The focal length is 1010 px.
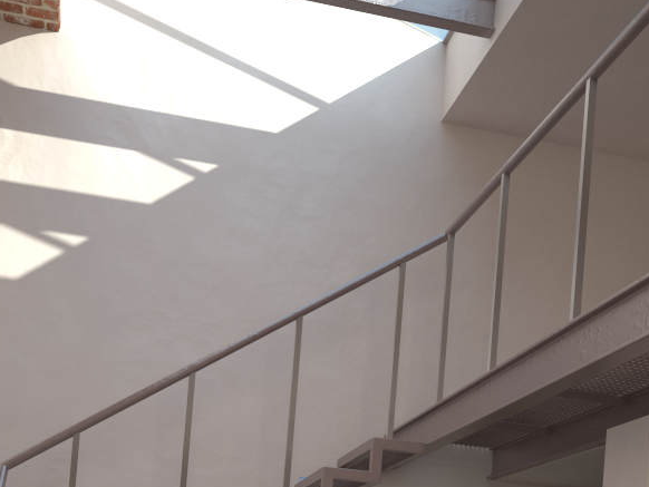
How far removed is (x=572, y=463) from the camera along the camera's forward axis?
5434 millimetres

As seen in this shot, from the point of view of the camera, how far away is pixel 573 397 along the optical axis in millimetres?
4700

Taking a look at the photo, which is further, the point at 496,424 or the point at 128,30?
the point at 128,30

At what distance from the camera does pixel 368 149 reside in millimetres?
6843

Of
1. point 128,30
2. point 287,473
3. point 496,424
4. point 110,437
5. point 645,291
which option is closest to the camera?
point 645,291

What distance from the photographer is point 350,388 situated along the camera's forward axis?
6.33m

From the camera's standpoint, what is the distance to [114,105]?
6.60 m

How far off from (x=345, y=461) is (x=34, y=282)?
2.08 metres

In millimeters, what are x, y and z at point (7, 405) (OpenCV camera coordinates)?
(-1831, 894, 5892)

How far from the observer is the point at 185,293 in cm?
631

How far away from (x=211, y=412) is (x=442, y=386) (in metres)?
1.50

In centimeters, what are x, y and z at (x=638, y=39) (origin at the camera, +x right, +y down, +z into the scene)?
(167, -102, 597)

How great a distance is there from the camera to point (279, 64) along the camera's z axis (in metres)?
6.90

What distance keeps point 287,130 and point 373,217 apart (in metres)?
0.73

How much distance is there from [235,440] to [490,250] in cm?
207

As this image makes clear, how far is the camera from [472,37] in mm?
6593

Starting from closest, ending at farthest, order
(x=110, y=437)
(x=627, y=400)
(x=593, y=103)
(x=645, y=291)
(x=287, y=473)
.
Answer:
(x=645, y=291) < (x=593, y=103) < (x=627, y=400) < (x=287, y=473) < (x=110, y=437)

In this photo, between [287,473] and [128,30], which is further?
[128,30]

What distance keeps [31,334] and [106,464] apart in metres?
0.85

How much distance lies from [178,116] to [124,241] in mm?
838

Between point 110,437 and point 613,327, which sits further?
point 110,437

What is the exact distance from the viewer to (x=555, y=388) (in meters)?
3.90

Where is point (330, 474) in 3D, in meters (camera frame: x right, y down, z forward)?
(0.03, 1.15, 5.20)
